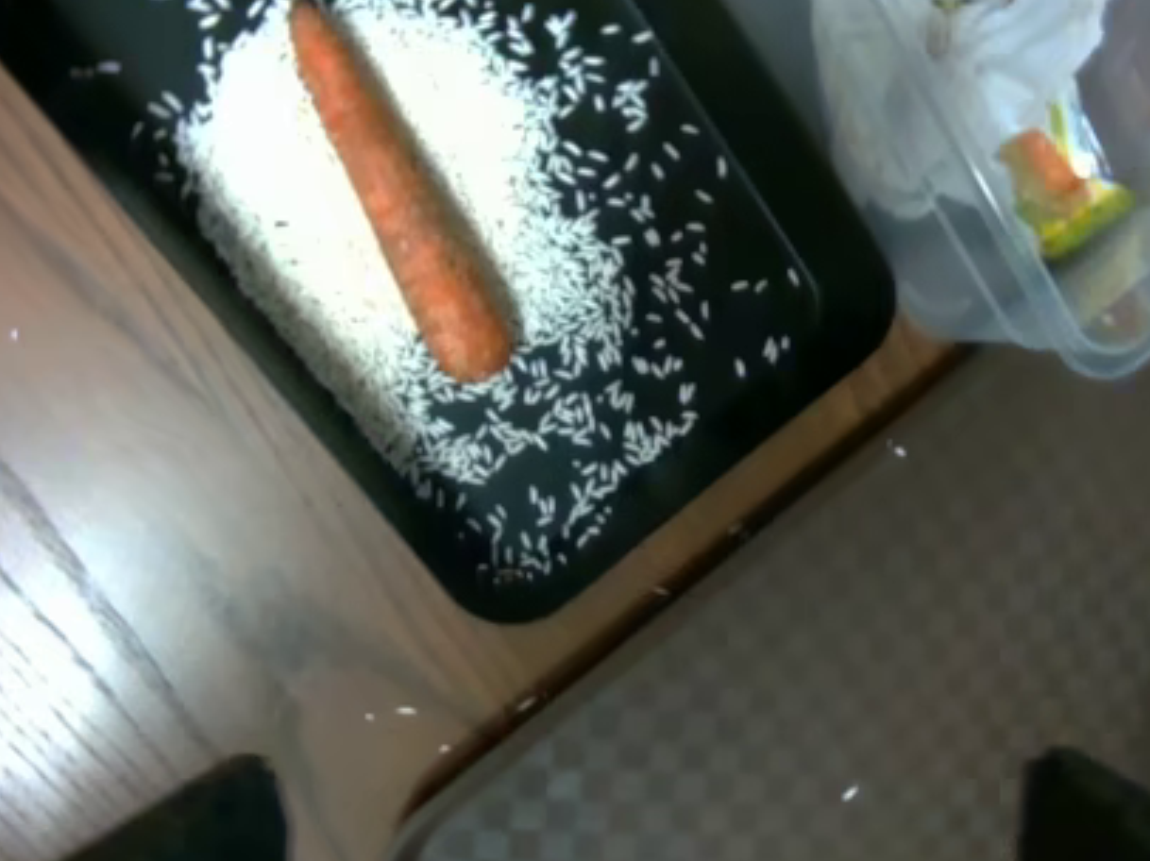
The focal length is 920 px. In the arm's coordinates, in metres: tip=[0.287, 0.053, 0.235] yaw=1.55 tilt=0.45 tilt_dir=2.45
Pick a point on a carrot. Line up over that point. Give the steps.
Carrot: pixel (446, 284)
Spot straight below the gripper: (447, 495)
Offset right in the image ≈ -0.001 m
Offset up in the image ≈ 0.071 m
Image right, in the arm's axes = (cos(yaw), sin(yaw)) = (cos(1.55), sin(1.55)) = (0.021, 1.000)
Image up, in the arm's axes = (-sin(yaw), cos(yaw)) = (-1.000, 0.021)
Move = offset right · image right + offset up · image up = -0.001 · (0.021, 1.000) + 0.071 · (-1.000, 0.021) = (-0.071, 0.000) m
Goal = tip + move = (0.287, 0.053) + (-0.071, 0.000) = (0.216, 0.053) m
Distance to move = √((-0.071)² + 0.000²) = 0.071 m
Lined up to begin with (within 0.02 m)? 0.071 ≥ 0.02, so no
